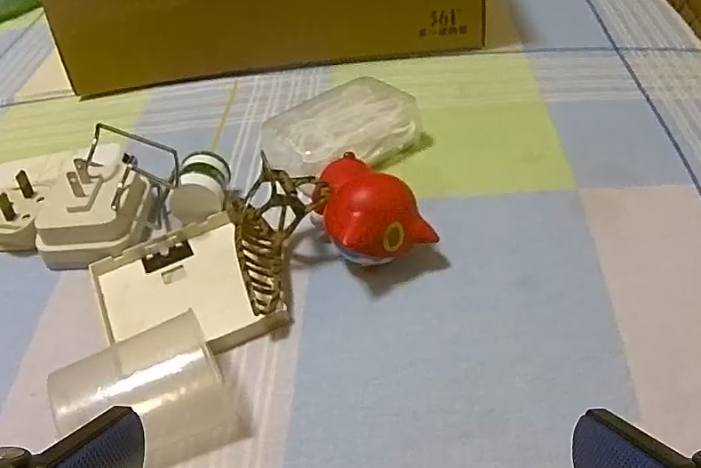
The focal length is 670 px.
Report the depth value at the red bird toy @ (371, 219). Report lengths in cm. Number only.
30.5

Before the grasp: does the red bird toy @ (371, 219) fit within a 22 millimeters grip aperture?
No

